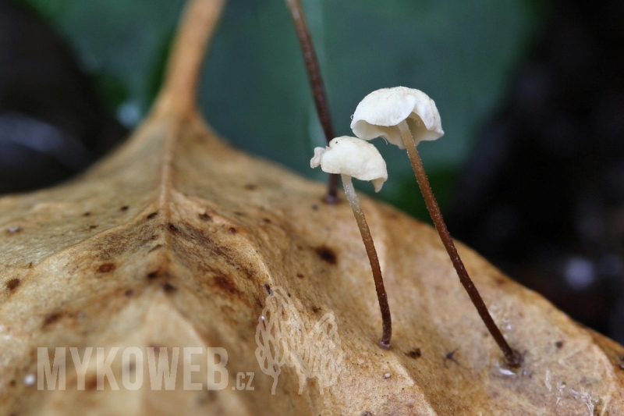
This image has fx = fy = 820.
- Actual length of the short mushroom seen at <407, 133>, please. Answer in centimetres.
= 1.6
- If I'm looking through this camera, how far away is the short mushroom seen at <407, 133>? Answer in centimetres.
= 4.6
- How long is the dark brown mushroom stem seen at <452, 252> physically? Answer in centimetres.
= 1.5
- Can you tell how far the white mushroom cap seen at <395, 112> is from the camera? Answer in centimetres.
= 4.3
